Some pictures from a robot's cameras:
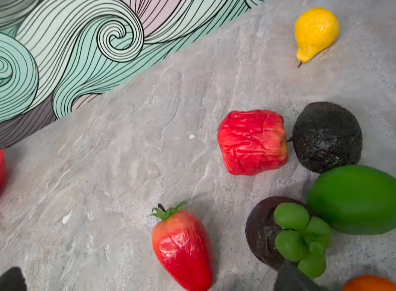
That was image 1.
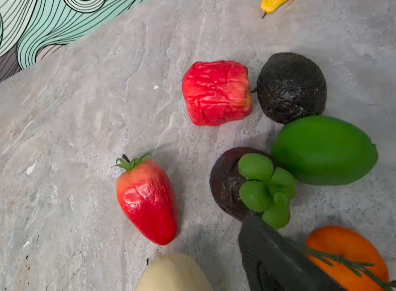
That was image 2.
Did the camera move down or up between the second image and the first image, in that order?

up

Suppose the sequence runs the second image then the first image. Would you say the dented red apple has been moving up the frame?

no

